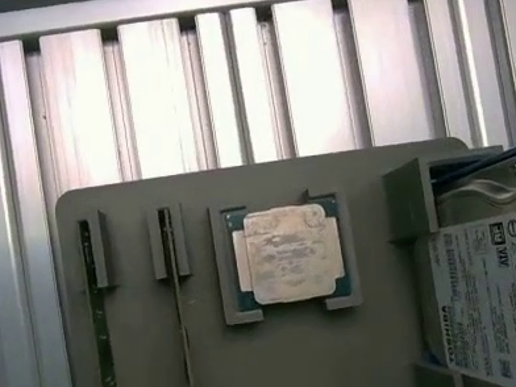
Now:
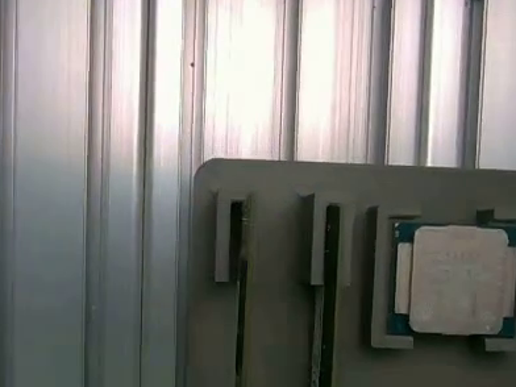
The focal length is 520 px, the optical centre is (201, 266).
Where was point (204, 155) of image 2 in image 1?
[63, 191]
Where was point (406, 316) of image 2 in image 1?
[251, 292]
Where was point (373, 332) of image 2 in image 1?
[226, 312]
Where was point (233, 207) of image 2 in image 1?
[81, 226]
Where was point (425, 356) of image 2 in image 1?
[281, 324]
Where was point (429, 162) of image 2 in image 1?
[255, 161]
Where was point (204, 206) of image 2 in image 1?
[68, 232]
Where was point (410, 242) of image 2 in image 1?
[241, 229]
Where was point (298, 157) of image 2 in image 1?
[142, 177]
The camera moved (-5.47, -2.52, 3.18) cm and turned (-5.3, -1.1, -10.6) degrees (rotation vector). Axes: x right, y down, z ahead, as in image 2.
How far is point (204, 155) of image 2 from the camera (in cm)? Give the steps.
In image 1: (63, 191)
Lens distortion: small
Corrected for the turn = (63, 191) rotated by (5.3, 1.1, 10.6) degrees = (92, 118)
Disparity in x = 92 - 204 = -112 px
Pixels from centre = 92 - 201 = -109 px
Depth = (focal length * move right - pixels from centre * move ahead) / disparity = (520 * (-5.47) - (-109) * 3.18) / (-112) = (-2844.4 - (-346.62)) / (-112) = -2497.78 / (-112) = 22.3 cm
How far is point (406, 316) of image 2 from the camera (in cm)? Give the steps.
In image 1: (251, 292)
Lens distortion: small
Corrected for the turn = (251, 292) rotated by (5.3, 1.1, 10.6) degrees = (260, 254)
Disparity in x = 260 - 406 = -146 px
Pixels from centre = 260 - 201 = 59 px
Depth = (focal length * move right - pixels from centre * move ahead) / disparity = (520 * (-5.47) - 59 * 3.18) / (-146) = (-2844.4 - 187.62) / (-146) = -3032.02 / (-146) = 20.8 cm
